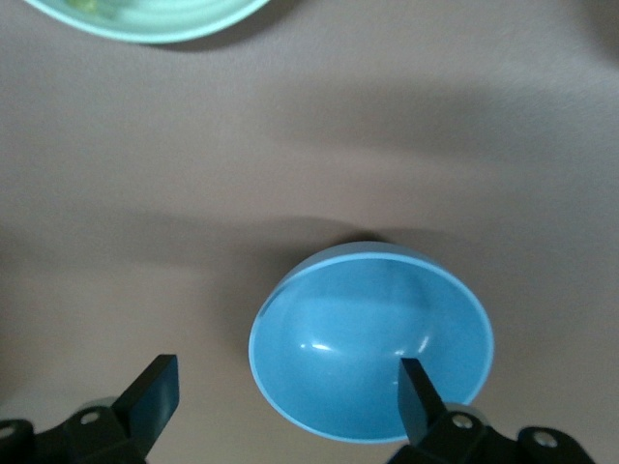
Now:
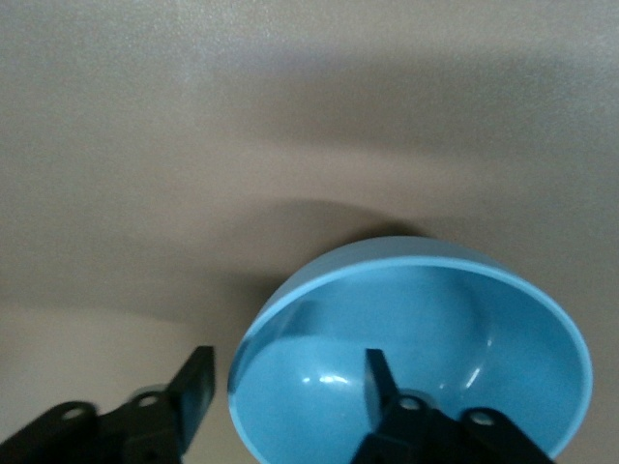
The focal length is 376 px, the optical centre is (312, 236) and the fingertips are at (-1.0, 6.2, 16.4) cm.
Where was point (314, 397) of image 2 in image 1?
[309, 360]
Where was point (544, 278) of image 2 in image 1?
[469, 275]
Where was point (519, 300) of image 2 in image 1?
[451, 290]
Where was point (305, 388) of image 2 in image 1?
[302, 352]
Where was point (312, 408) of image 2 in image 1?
[307, 368]
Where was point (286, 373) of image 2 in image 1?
[288, 339]
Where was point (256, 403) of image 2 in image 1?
[267, 361]
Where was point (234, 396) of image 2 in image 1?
[252, 352]
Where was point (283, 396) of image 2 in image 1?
[286, 358]
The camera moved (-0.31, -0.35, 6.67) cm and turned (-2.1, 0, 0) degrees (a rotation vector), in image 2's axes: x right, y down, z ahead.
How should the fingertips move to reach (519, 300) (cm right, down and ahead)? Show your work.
Match in image 1: (451, 290)
Lens distortion: small
With the camera's turn undone = (451, 290) rotated by (2.1, 0, 0) degrees = (450, 276)
Shift in x = 450 - 519 = -69 px
Pixels from centre = 450 - 312 = 138 px
Depth = (focal length * move right - pixels from centre * move ahead) / shift = (376 * (-0.31) - 138 * 6.67) / (-69) = (-116.56 - 920.46) / (-69) = -1037.02 / (-69) = 15.0 cm
Right of the camera = (x - centre x) * depth / focal length = (519 - 312) * 15.0 / 376 = 8.3 cm
Down from the camera = (y - centre y) * depth / focal length = (300 - 236) * 15.0 / 376 = 2.6 cm
Offset = (right, down, depth) - fingertips = (8.3, 2.6, 15.0) - (-1.0, 6.2, 16.4) = (9.3, -3.6, -1.4) cm
Between the fingers? no
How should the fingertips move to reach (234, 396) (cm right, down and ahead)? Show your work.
Match in image 1: (252, 352)
Lens distortion: small
With the camera's turn undone = (252, 352) rotated by (2.1, 0, 0) degrees = (253, 337)
Shift in y = 337 - 396 = -59 px
Pixels from centre = 337 - 236 = 101 px
Depth = (focal length * move down - pixels from centre * move ahead) / shift = (376 * (-0.35) - 101 * 6.67) / (-59) = (-131.6 - 673.67) / (-59) = -805.27 / (-59) = 13.6 cm
Right of the camera = (x - centre x) * depth / focal length = (234 - 312) * 13.6 / 376 = -2.8 cm
Down from the camera = (y - centre y) * depth / focal length = (396 - 236) * 13.6 / 376 = 5.8 cm
Offset = (right, down, depth) - fingertips = (-2.8, 5.8, 13.6) - (-1.0, 6.2, 16.4) = (-1.8, -0.4, -2.8) cm
Between the fingers? maybe
